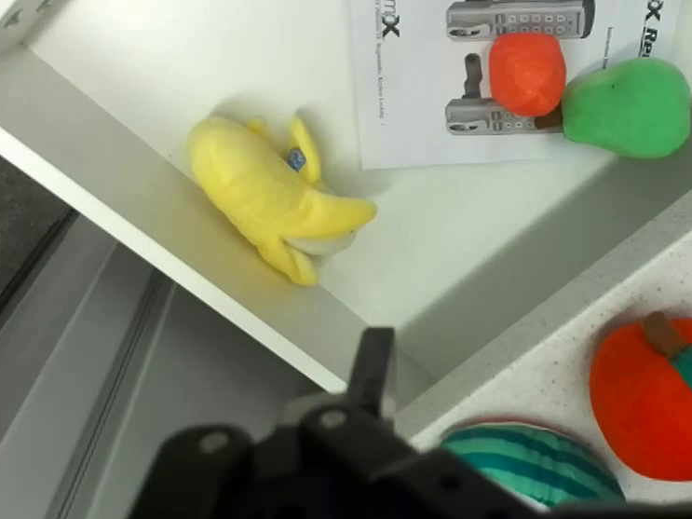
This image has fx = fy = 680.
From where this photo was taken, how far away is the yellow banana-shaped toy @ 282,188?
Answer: about 43.7 cm
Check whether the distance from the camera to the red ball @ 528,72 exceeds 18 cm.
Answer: yes
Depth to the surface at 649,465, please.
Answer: about 31.5 cm
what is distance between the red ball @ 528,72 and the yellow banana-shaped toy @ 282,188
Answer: about 16.8 cm
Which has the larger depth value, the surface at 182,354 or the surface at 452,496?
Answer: the surface at 182,354
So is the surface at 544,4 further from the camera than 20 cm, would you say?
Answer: yes
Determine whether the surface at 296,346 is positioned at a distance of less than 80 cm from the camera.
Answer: yes
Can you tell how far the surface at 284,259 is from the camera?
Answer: about 47.1 cm
